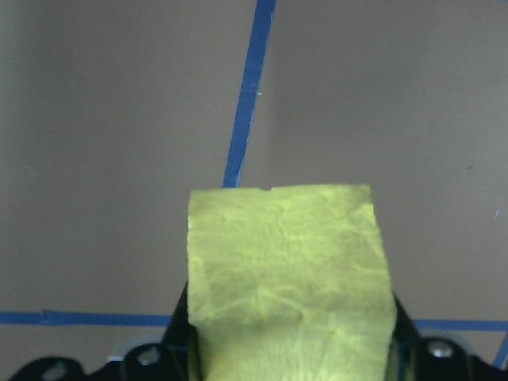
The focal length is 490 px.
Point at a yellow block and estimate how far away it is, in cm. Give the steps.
Location: (292, 301)
Endpoints: (189, 283), (390, 283)
Size in the image = 390 − 189 = 201 px
Actual size ≈ 5.6 cm
Distance from the camera = focal length × actual size / size in the image = 490 × 5.6 / 201 = 13.7 cm
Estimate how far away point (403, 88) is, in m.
0.280
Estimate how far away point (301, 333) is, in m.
0.128
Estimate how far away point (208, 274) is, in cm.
13.8
